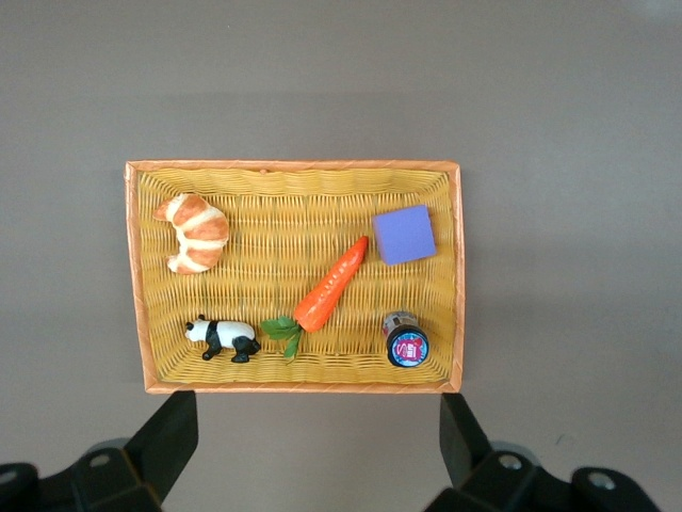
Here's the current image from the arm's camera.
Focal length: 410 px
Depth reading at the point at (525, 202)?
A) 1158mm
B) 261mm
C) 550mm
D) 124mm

C

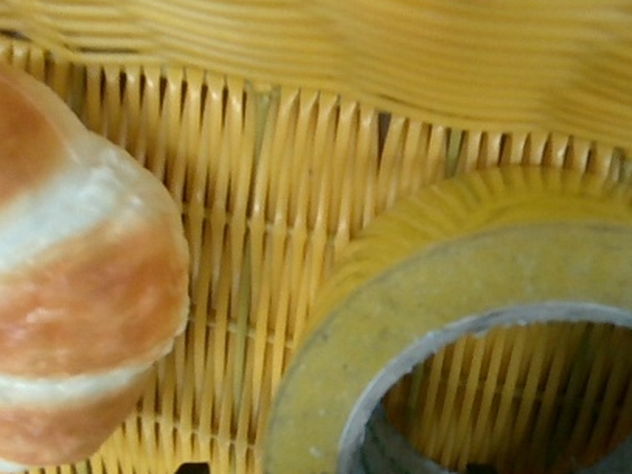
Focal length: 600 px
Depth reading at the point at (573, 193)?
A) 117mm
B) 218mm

A

